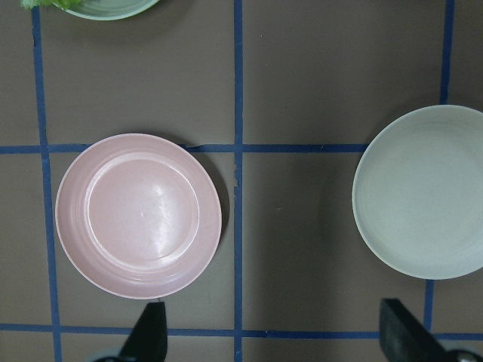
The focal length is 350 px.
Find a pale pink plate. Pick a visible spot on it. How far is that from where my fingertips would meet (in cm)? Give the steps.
Where the fingertips would meet: at (270, 307), depth ≈ 16.0 cm
Pale pink plate: at (138, 213), depth ≈ 44.3 cm
Forward = object depth - fingertip depth = 44.3 - 16.0 = 28.3 cm
Right of the fingertips ≈ -14.5 cm
Down from the fingertips ≈ -1.9 cm
Total distance = √(forward² + right² + down²) = √(28.3² + (-14.5)² + (-1.9)²) = 31.9 cm
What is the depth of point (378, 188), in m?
0.420
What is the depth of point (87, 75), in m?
0.425
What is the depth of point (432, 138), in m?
0.410
